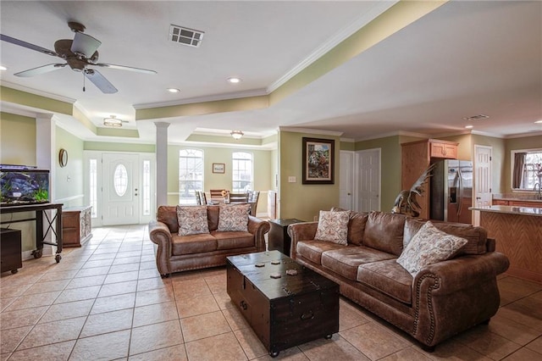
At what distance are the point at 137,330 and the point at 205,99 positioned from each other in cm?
344

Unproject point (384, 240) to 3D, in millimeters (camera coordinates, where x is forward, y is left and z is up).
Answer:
(3133, -1358, -712)

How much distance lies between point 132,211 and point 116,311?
5482 mm

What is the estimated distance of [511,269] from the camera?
3.62 meters

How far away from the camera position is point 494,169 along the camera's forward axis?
6609 millimetres

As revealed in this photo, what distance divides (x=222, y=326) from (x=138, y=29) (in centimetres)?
278

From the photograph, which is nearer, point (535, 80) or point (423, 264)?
point (423, 264)

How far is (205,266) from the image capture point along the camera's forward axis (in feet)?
12.4

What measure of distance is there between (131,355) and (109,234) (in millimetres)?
4954

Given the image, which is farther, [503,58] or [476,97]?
[476,97]

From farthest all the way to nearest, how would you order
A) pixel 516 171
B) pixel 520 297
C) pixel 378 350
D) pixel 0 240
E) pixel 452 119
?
pixel 516 171
pixel 452 119
pixel 0 240
pixel 520 297
pixel 378 350

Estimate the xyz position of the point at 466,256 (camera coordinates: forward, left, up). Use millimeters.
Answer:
(2287, -1699, -660)

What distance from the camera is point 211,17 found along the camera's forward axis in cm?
216

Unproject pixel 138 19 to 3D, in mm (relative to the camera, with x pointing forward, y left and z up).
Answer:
(2201, 1110, 1351)

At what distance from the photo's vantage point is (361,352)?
2.04 m

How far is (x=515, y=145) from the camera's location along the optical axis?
6664mm

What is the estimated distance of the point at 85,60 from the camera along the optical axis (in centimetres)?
236

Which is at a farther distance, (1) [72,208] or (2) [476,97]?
(1) [72,208]

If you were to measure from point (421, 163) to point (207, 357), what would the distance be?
18.5 ft

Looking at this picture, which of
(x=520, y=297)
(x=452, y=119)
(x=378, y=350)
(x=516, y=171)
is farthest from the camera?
(x=516, y=171)

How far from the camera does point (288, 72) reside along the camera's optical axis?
331 cm

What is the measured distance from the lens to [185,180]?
8203 mm

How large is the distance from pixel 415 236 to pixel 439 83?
183cm
